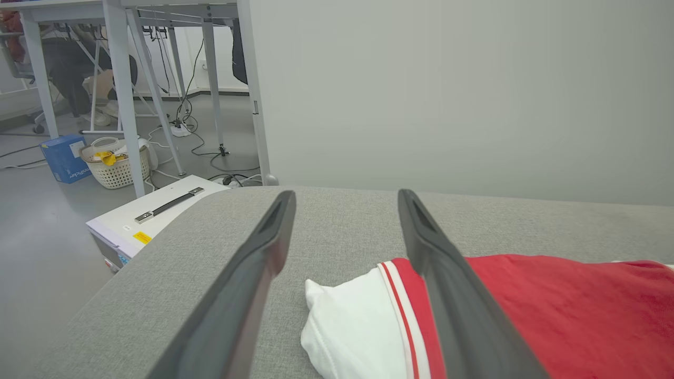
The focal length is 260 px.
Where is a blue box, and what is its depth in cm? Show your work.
Position in the image: (63, 158)
Edges: (60, 136), (73, 181)
Apparent size = sqrt((73 - 60)^2 + (181 - 136)^2) = 47 px
Actual size ≈ 19.8 cm
Distance = focal length * actual size / apparent size = 260 * 19.8 / 47 = 109.5 cm
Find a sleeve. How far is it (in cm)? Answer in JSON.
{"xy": [353, 326], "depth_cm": 20.0}
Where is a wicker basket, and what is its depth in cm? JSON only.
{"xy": [113, 168], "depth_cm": 99.2}
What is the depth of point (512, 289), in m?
0.238
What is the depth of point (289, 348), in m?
0.204
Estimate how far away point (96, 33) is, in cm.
154.4
